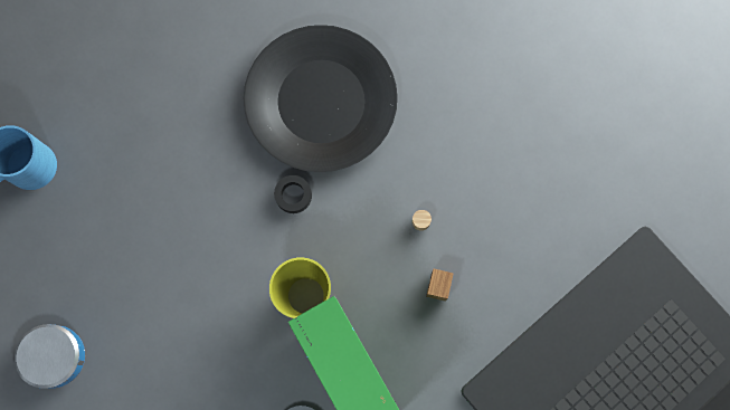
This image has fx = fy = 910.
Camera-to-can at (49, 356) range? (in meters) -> 1.23
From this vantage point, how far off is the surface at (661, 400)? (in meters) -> 1.23
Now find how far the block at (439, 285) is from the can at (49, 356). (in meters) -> 0.53
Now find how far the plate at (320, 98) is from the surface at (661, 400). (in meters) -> 0.64
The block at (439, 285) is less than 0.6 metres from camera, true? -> no
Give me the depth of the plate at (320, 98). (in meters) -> 1.33
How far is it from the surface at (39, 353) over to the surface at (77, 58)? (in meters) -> 0.43
